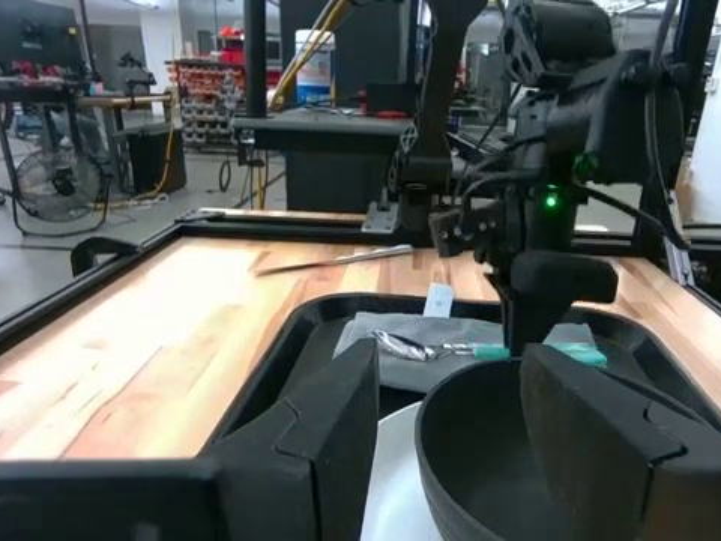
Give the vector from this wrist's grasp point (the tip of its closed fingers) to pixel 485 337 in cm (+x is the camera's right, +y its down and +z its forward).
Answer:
(10.1, 4.4, 35.3)

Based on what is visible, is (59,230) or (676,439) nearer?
(676,439)

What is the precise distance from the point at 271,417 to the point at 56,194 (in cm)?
416.0

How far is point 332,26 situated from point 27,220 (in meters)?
3.092

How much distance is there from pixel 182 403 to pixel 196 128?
4.895 metres

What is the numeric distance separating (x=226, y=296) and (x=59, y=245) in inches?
118.22

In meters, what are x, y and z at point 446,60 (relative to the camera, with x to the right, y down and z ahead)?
(0.109, -0.263, 0.603)

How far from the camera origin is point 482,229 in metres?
0.368

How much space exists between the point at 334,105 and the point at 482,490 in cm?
127.6

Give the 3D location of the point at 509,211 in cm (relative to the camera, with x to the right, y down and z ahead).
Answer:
(11.1, -4.4, 35.2)

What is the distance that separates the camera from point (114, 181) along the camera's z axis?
386.5cm

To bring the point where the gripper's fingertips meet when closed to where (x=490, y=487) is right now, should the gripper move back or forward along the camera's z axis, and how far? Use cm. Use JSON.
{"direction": "forward", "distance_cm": 20.0}

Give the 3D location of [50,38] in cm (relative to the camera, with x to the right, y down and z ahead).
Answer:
(-218.6, -164.6, 366.1)

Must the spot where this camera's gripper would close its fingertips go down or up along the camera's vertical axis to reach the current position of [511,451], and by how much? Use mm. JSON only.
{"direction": "down", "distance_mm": 105}

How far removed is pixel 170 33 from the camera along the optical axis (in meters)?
4.734

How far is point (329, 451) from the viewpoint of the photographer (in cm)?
6.4

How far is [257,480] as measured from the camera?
0.042 m

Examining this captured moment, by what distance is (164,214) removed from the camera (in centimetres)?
357.5

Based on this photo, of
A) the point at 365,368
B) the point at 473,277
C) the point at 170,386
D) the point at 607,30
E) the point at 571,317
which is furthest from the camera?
the point at 473,277

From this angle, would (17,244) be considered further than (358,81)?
Yes

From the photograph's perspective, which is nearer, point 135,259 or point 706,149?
point 135,259

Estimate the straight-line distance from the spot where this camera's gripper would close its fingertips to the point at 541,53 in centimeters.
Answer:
27.6

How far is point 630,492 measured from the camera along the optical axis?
0.197 ft

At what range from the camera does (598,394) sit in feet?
0.242

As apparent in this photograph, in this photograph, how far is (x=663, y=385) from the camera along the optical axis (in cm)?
40.9

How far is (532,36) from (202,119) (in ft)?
16.233

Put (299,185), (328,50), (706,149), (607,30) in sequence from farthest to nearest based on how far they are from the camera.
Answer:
(706,149)
(299,185)
(328,50)
(607,30)
